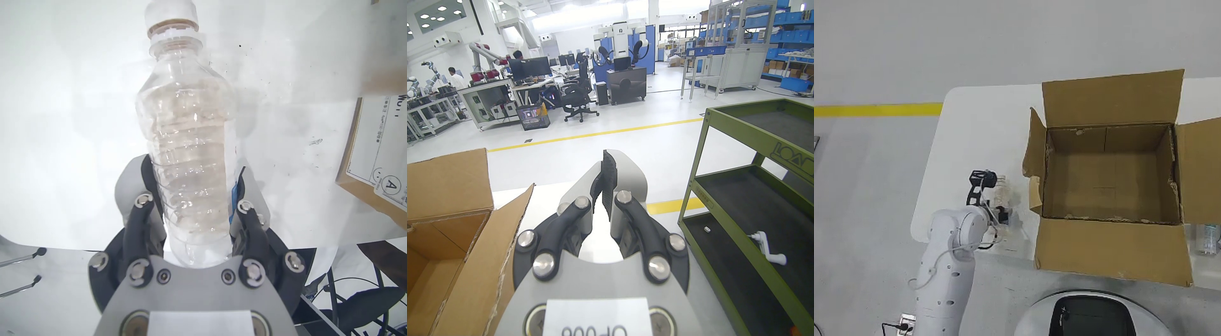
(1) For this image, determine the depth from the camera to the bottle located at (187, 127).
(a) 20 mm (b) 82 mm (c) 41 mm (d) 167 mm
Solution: b
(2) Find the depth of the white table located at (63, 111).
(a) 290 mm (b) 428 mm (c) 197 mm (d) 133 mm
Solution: d
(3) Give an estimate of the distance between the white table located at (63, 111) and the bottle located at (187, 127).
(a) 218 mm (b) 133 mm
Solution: b
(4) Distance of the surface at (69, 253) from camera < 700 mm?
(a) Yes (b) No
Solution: b
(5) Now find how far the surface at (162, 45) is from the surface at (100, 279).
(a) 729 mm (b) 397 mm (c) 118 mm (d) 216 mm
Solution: c
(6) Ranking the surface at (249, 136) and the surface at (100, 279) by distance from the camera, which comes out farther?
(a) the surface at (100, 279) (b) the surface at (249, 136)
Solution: b
